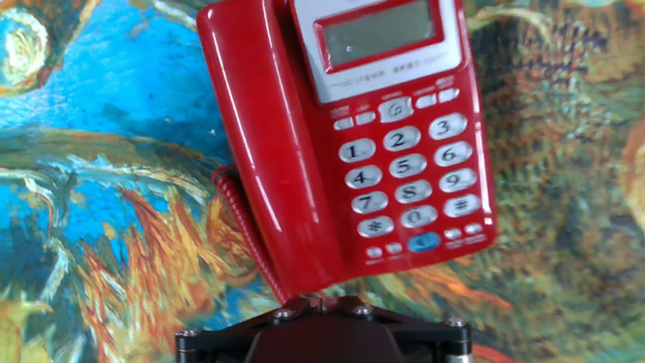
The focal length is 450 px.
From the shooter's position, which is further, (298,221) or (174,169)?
(174,169)

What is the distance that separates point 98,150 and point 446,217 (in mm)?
266

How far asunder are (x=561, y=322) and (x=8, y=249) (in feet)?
1.427

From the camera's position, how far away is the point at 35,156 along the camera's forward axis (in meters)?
0.353

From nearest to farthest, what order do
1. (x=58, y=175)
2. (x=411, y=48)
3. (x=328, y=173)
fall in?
(x=411, y=48), (x=328, y=173), (x=58, y=175)

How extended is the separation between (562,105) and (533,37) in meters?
0.053

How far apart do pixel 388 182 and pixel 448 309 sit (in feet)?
0.390

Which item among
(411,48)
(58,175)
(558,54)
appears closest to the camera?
(411,48)

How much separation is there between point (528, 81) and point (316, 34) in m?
0.160

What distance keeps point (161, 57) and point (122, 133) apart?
0.065 metres

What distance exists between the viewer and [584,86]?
330 mm

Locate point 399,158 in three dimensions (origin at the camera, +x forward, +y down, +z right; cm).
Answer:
(30.1, -1.9, 4.8)

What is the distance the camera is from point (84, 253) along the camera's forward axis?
14.14 inches

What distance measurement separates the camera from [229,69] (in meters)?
0.275

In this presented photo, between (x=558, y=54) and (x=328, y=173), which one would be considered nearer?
(x=328, y=173)

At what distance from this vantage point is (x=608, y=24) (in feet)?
1.069

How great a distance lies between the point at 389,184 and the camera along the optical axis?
0.307m

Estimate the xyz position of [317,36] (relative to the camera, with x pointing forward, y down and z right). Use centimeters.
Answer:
(27.9, -9.2, -0.5)

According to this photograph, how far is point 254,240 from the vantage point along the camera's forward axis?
340 mm

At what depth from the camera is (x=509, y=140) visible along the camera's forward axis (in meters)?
0.334

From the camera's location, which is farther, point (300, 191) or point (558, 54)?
point (558, 54)

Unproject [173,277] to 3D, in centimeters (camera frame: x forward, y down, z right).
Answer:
(35.8, 7.0, -12.0)

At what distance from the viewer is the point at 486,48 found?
33.0cm
